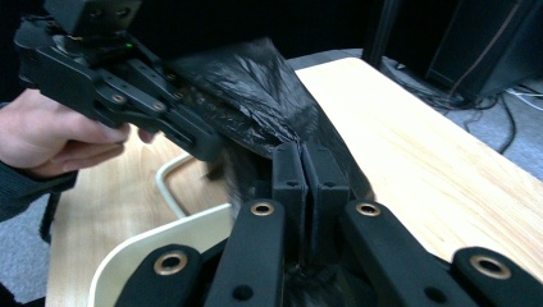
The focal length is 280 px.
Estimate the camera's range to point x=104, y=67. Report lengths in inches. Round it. approximately 7 inches
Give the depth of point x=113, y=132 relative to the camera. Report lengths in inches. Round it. approximately 7 inches
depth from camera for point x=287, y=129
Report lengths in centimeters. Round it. approximately 14 centimeters
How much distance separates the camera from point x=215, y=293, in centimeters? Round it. approximately 5 centimeters
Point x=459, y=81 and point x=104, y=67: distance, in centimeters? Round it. approximately 149 centimeters
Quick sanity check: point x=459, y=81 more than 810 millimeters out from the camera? yes
